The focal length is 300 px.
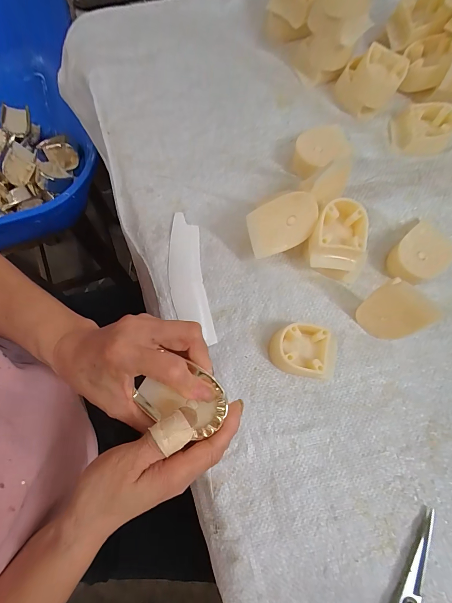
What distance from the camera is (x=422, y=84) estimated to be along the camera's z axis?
1.405 ft

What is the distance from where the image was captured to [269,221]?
30.2 cm

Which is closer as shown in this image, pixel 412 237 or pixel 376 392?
pixel 376 392

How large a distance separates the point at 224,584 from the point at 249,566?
1.28 inches

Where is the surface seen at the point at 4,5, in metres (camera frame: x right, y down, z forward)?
(-0.446, -0.562, 0.669)

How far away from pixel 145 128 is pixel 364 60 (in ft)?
0.812

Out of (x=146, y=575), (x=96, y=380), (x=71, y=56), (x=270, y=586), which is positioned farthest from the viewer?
(x=71, y=56)

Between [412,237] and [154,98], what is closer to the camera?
[412,237]

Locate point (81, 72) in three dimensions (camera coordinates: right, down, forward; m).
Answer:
(-0.175, -0.256, 0.393)

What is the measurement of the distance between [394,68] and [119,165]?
319mm

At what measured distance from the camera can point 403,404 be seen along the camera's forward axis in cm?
29.4

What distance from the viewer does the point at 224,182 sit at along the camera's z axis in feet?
1.176

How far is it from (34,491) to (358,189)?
42.6 centimetres

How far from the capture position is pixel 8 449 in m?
0.189

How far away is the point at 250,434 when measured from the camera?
0.265 metres

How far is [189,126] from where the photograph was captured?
39.2 cm

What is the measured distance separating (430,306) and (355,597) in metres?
0.250

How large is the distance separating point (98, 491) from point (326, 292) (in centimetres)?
27.3

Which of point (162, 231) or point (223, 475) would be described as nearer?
point (223, 475)

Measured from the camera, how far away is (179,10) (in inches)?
17.43

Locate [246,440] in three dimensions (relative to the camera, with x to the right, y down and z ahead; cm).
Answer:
(1.7, 13.3, 26.3)

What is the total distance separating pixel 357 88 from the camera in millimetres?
407

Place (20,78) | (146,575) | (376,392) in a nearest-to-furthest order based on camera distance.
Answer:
(376,392) < (146,575) < (20,78)
